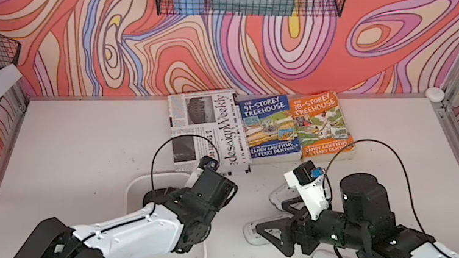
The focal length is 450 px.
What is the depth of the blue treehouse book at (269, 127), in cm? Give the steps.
Edge pixels: (245, 132), (293, 122)
Physical size ≈ 12.6 cm
Size in the image = √((293 - 245)² + (132 - 122)²) = 49 px
Depth = focal length · physical size / size in the image = 450 · 12.6 / 49 = 115.7 cm
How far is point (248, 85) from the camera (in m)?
1.239
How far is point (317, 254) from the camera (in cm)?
92.5
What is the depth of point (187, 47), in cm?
114.6
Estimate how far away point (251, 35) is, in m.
1.126
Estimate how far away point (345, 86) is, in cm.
125.8
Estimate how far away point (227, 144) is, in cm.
107.7
